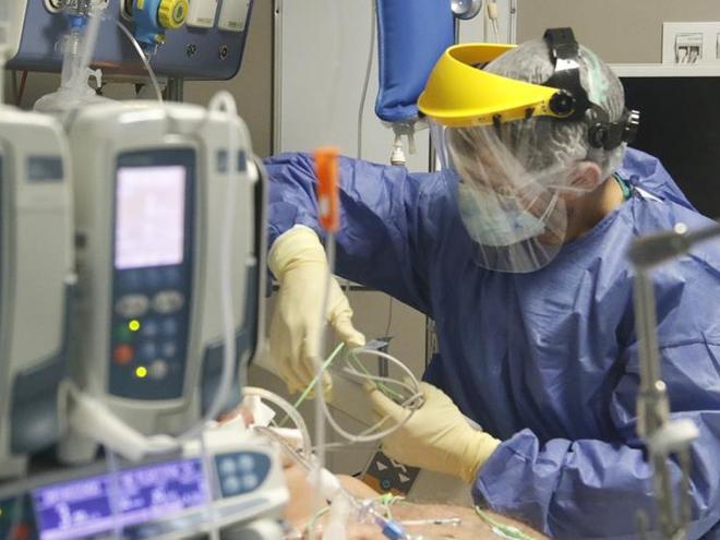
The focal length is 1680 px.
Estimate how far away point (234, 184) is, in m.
1.300
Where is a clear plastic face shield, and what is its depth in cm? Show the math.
Position in the image: (515, 148)
Endpoints: (508, 46), (524, 271)
Size in the image = √((524 - 508)² + (271 - 46)²) = 226 px
Real size ≈ 25.4 cm
Distance = focal length · real size / size in the image = 1680 · 25.4 / 226 = 188.8 cm
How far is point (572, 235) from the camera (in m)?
1.982
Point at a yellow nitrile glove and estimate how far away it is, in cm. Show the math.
Position in the image: (303, 308)
Endpoints: (299, 225), (308, 384)
Size in the image = √((308 - 299)² + (384 - 225)²) = 159 px
Real size ≈ 18.2 cm
Distance = focal length · real size / size in the image = 1680 · 18.2 / 159 = 192.3 cm
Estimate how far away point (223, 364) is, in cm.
132.1
